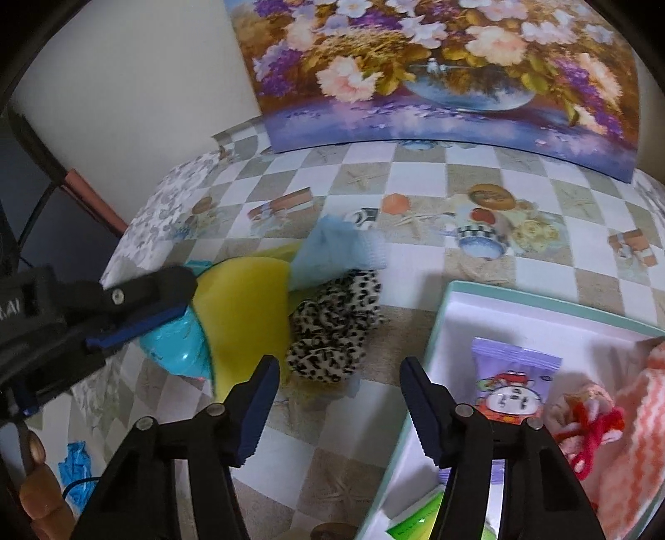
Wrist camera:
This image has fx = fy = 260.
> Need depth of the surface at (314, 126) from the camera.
About 31.7 cm.
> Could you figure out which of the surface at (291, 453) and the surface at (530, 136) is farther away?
The surface at (530, 136).
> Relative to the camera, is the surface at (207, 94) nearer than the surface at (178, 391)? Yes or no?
No.
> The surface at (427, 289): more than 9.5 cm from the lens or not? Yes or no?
Yes.
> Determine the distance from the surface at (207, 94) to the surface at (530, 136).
About 59.9 cm.
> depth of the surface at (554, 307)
About 13.4 cm.
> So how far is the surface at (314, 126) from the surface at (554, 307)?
About 36.6 cm.
